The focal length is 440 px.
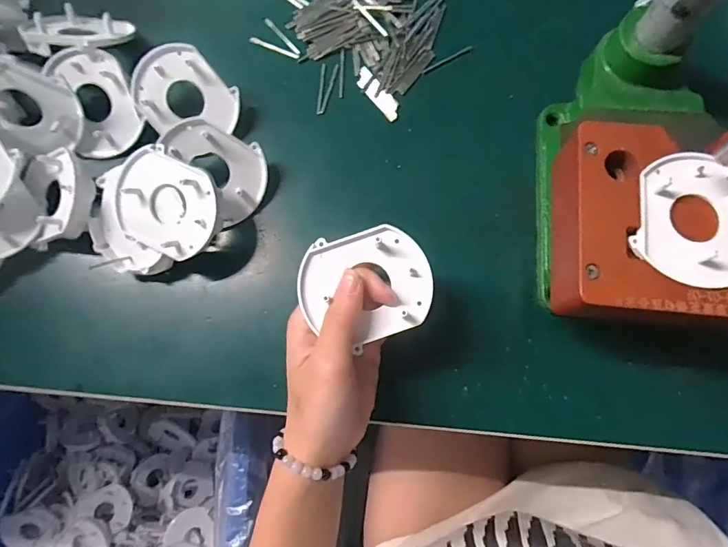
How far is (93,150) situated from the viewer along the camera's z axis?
31.8 centimetres

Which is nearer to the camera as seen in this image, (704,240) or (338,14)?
(704,240)

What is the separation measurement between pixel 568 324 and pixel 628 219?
8.3 centimetres

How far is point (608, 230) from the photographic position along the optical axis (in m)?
0.223

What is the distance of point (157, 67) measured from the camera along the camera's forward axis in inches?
11.81

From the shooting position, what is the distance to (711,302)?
21.1 cm

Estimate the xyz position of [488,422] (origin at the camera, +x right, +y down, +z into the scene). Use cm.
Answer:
(7.5, 9.0, 26.6)

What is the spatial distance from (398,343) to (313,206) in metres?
0.111

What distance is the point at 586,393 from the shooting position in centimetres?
27.1

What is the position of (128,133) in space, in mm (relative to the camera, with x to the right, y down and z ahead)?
(-174, -103, 325)

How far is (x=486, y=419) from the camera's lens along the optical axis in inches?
10.48

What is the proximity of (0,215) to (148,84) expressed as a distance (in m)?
0.128

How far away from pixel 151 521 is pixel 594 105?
0.709 metres

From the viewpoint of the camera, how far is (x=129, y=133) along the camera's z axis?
12.79 inches

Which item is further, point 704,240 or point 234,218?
point 234,218

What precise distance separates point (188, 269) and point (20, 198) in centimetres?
11.8

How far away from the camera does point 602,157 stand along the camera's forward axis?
231 mm

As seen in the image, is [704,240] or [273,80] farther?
[273,80]

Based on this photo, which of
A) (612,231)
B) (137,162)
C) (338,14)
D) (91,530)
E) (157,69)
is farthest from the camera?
(91,530)

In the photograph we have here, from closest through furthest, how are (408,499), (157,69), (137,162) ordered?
1. (137,162)
2. (157,69)
3. (408,499)

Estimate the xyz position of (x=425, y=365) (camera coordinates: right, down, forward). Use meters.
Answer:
(0.039, 0.058, 0.276)

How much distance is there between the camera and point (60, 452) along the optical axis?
2.067ft

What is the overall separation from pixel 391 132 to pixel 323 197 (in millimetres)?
68
